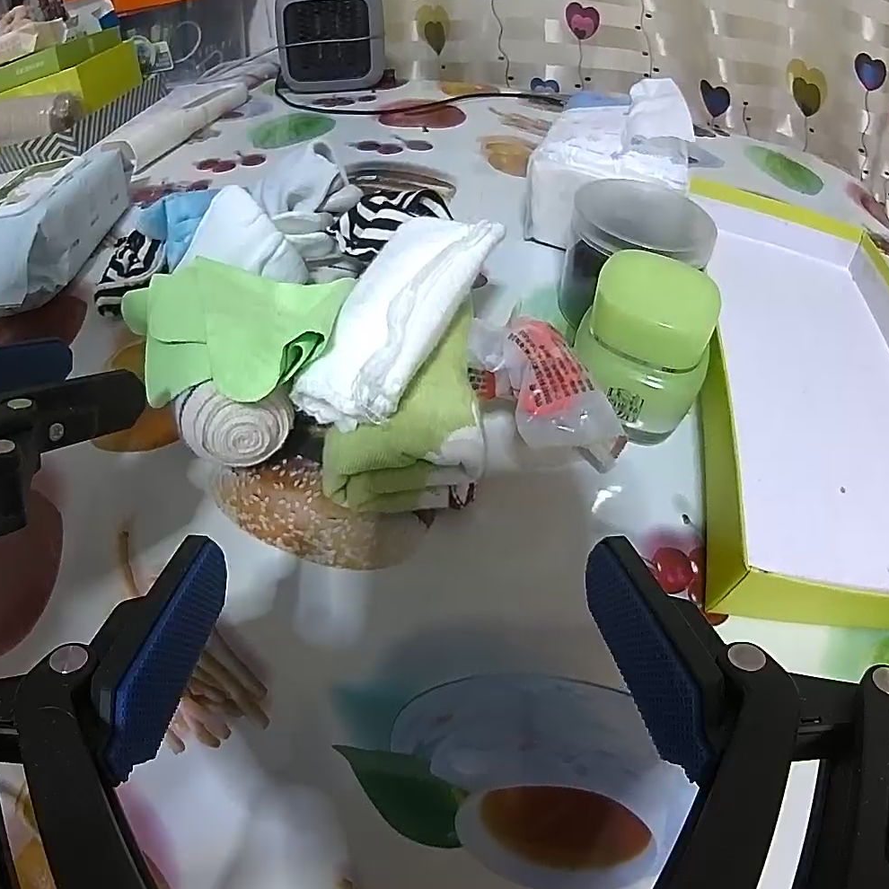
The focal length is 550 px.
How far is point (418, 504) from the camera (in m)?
0.186
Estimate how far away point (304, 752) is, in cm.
13.9
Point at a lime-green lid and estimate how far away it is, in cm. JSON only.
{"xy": [652, 346], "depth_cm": 17.7}
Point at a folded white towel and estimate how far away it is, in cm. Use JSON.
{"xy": [405, 328], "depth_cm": 18.1}
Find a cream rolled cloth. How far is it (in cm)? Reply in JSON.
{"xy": [234, 426], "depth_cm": 18.0}
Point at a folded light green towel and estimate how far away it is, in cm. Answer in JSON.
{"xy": [396, 444], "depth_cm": 17.7}
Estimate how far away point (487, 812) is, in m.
0.124
